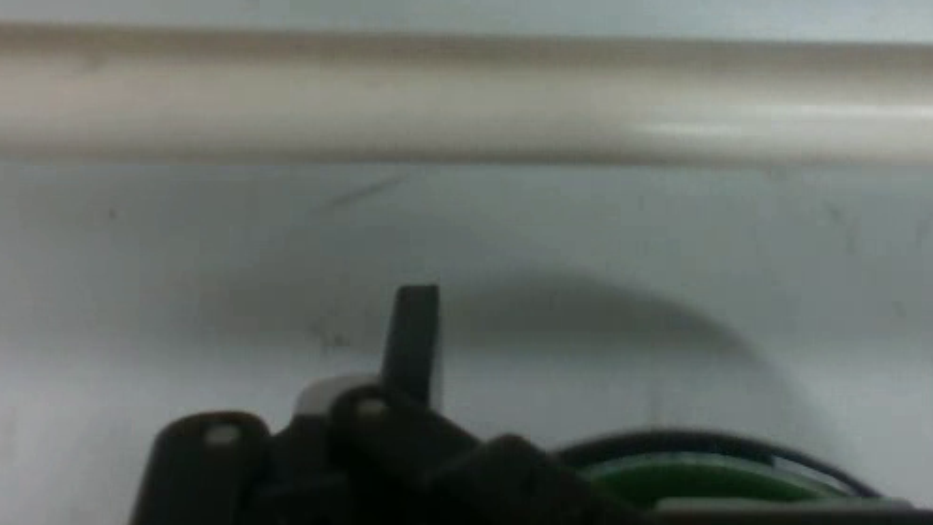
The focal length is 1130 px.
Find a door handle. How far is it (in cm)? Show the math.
Position in the image: (503, 95)
Edge pixels: (498, 160), (501, 39)
Size in pixels = √((501 − 498)² + (160 − 39)²) = 121 px
Actual size ≈ 2.1 cm
Distance = focal length × actual size / size in pixels = 1130 × 2.1 / 121 = 19.6 cm
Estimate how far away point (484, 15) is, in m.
0.323
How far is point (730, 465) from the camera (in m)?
0.238
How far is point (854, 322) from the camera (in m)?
0.306
